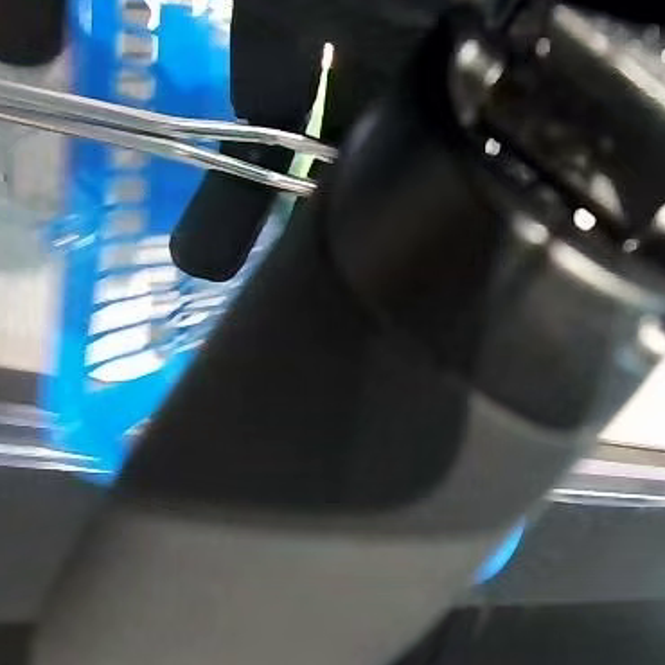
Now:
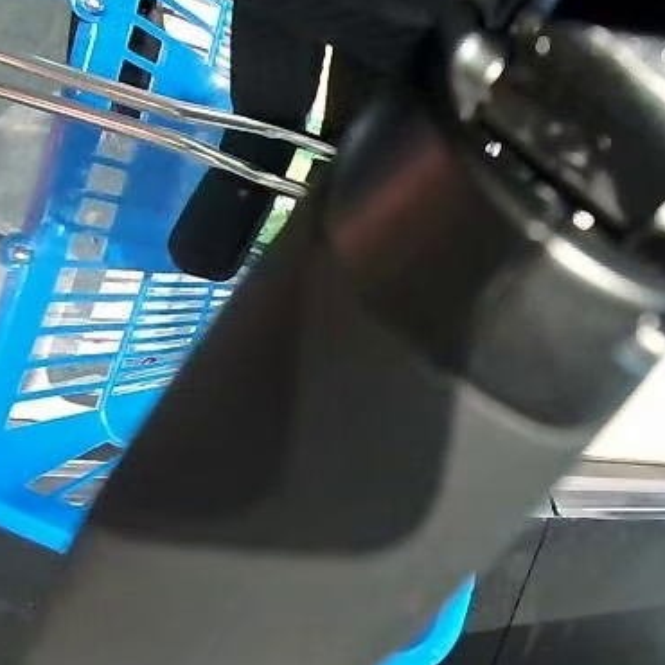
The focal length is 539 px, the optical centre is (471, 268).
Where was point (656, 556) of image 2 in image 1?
[632, 545]
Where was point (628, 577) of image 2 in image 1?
[598, 565]
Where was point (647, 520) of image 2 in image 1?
[620, 506]
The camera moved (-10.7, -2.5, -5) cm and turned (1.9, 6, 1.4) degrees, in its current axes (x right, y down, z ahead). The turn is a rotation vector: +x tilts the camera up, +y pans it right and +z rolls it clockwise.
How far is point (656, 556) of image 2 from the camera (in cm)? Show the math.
Match in image 1: (632, 545)
Lens distortion: small
Corrected for the turn = (632, 545) rotated by (-1.9, -6, -1.4) degrees = (581, 557)
Parallax in x = 581 - 656 = -75 px
Pixels from centre = 581 - 471 = 110 px
Depth = (focal length * move right - pixels from centre * move ahead) / parallax = (539 * (-10.7) - 110 * (-5)) / (-75) = (-5767.3 - (-550)) / (-75) = -5217.3 / (-75) = 69.6 cm
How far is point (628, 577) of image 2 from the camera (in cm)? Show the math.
Match in image 1: (598, 565)
Lens distortion: small
Corrected for the turn = (598, 565) rotated by (-1.9, -6, -1.4) degrees = (549, 580)
Parallax in x = 549 - 628 = -79 px
Pixels from centre = 549 - 471 = 78 px
Depth = (focal length * move right - pixels from centre * move ahead) / parallax = (539 * (-10.7) - 78 * (-5)) / (-79) = (-5767.3 - (-390)) / (-79) = -5377.3 / (-79) = 68.1 cm
